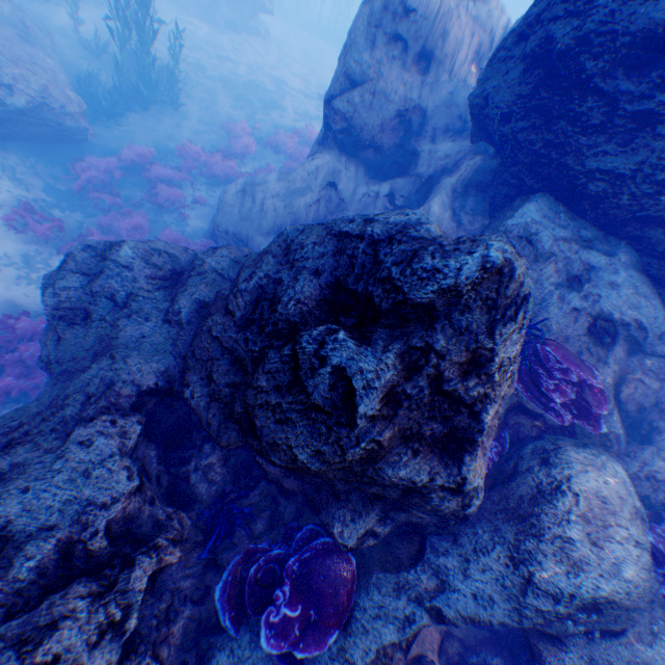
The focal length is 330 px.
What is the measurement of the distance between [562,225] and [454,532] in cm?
492

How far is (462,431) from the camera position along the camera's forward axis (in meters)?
2.80

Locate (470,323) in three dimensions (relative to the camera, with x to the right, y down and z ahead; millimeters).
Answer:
(989, -63, 2389)

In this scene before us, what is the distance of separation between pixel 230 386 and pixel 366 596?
8.92ft

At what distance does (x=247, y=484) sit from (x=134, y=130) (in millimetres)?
16149

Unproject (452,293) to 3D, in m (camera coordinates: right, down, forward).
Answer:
(0.83, -0.27, 2.29)

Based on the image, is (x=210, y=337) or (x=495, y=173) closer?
(x=210, y=337)

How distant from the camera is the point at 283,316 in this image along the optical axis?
292 cm

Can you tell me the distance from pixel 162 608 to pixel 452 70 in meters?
11.5

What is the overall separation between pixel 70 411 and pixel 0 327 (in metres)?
6.15

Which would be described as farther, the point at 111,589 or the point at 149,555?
the point at 149,555

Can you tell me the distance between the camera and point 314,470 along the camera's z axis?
8.41 ft

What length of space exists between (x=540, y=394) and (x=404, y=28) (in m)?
8.54

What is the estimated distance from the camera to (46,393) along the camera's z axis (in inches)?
173

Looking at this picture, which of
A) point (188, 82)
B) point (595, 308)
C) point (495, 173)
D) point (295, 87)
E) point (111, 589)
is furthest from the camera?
point (295, 87)

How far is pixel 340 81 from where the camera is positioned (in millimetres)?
8219

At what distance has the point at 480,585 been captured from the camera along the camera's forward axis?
3492 millimetres

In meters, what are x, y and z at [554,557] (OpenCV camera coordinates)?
(2.28, 2.32, 3.42)

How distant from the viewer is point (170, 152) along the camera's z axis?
14047mm

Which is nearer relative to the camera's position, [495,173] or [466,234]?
[495,173]

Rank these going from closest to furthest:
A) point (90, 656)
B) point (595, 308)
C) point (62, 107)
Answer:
point (90, 656) < point (595, 308) < point (62, 107)

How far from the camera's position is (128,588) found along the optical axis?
2.54 metres

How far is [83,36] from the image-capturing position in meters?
15.1
